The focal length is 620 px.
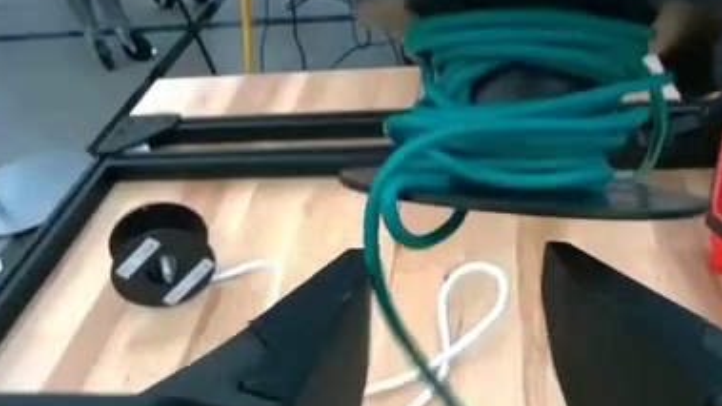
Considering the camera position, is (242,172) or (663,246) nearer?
(663,246)

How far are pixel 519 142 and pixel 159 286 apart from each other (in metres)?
0.388

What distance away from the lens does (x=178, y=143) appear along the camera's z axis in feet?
1.951

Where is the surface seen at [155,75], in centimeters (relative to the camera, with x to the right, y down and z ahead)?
(-77.5, -48.7, 237.9)

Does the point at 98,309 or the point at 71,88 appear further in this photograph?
the point at 71,88

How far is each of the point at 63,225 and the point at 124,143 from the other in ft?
0.328

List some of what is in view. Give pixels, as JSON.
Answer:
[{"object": "black cord", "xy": [157, 256]}, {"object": "teal-green cord", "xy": [528, 103]}]

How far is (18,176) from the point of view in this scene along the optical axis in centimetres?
193.9

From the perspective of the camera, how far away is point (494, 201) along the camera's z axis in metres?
0.091

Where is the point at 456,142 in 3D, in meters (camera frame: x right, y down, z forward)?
(0.015, -0.009, 0.093)

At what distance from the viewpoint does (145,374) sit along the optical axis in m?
0.413

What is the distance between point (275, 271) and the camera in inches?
18.22

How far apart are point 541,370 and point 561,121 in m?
0.308

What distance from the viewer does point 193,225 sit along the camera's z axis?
445 mm

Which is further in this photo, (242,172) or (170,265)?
(242,172)

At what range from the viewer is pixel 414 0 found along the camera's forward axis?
0.321ft

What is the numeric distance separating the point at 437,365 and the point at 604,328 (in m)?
0.308

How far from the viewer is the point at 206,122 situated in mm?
599
